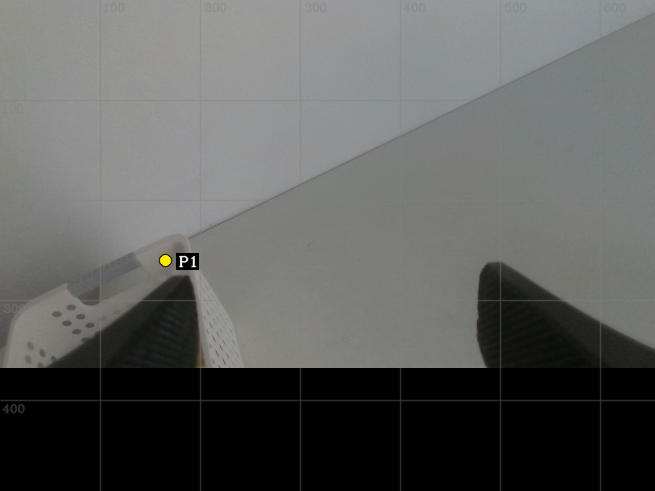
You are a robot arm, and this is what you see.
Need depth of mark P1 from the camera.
48.9 centimetres
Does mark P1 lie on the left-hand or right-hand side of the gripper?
left
